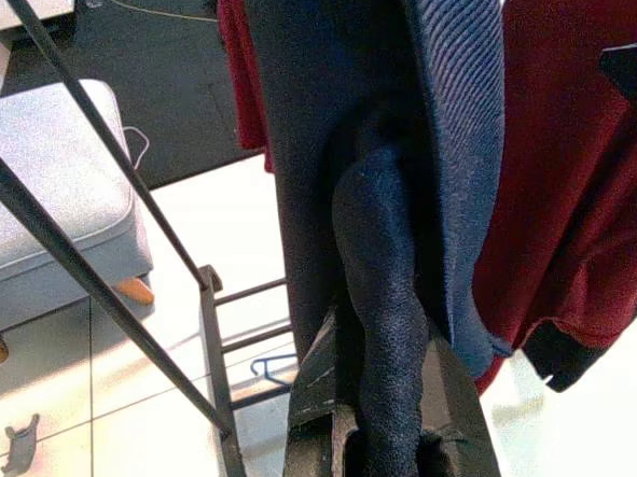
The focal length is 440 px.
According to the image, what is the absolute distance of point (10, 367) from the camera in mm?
976

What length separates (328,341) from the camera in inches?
2.90

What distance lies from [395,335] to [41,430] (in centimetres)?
105.8

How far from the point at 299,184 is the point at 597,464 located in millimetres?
854

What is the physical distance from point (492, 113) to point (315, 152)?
3.3 centimetres

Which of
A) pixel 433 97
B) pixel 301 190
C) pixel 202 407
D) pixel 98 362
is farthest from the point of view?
pixel 98 362

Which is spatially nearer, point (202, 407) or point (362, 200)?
point (362, 200)

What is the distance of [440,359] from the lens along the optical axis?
0.070m

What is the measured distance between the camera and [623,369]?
0.790 metres

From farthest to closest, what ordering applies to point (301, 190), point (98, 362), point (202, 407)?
point (98, 362)
point (202, 407)
point (301, 190)

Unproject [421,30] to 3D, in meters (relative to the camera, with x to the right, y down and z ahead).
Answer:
(0.014, -0.029, 0.061)

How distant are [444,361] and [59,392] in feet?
3.503

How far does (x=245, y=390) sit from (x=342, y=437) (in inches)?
34.16

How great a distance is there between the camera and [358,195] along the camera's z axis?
0.226 feet

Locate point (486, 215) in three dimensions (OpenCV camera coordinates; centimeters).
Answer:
(3.5, -0.5, 9.0)

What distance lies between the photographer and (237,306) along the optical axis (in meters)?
0.984

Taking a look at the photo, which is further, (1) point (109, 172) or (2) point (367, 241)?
(1) point (109, 172)

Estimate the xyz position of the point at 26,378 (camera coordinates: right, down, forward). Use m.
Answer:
(-0.632, 0.303, 0.954)

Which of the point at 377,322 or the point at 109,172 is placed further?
the point at 109,172

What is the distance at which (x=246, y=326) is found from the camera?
95.2 centimetres

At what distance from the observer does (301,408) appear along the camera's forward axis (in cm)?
6.8

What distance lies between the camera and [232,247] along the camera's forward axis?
43.20 inches
